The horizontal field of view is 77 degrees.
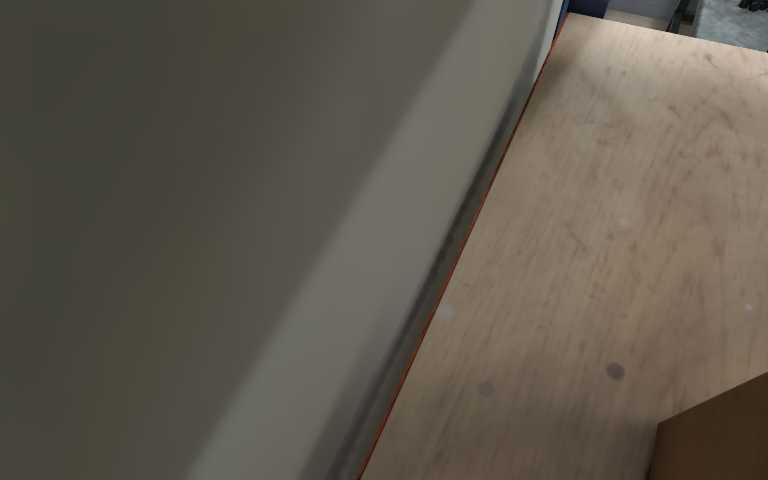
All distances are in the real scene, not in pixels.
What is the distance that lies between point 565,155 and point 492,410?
21.1 centimetres

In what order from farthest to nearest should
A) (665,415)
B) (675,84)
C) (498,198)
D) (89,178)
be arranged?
(675,84)
(498,198)
(665,415)
(89,178)

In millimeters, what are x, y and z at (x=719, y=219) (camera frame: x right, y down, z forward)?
(241, -15, 348)

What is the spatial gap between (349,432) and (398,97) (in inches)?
8.31

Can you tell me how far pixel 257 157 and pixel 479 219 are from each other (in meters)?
0.272

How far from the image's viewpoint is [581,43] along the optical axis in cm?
45.6

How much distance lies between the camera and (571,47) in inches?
17.87

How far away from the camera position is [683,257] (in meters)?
0.335

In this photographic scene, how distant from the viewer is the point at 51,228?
68 mm

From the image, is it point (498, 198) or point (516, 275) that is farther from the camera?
point (498, 198)

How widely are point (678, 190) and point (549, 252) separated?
0.377ft

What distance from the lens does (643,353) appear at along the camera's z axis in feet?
0.992

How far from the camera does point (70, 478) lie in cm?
8.9

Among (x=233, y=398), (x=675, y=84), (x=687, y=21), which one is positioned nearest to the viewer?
(x=233, y=398)

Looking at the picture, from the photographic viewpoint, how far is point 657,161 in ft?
1.242

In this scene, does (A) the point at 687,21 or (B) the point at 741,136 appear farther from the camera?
(A) the point at 687,21

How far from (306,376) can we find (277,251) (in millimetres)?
76

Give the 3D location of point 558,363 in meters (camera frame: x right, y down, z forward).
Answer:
(0.109, 0.077, 0.303)

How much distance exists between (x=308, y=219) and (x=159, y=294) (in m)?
0.056

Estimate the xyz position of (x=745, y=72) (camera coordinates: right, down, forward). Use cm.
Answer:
(31.5, -14.6, 42.2)

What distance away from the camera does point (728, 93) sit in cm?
41.1

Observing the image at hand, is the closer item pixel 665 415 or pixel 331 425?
pixel 331 425

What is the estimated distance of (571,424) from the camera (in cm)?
28.4
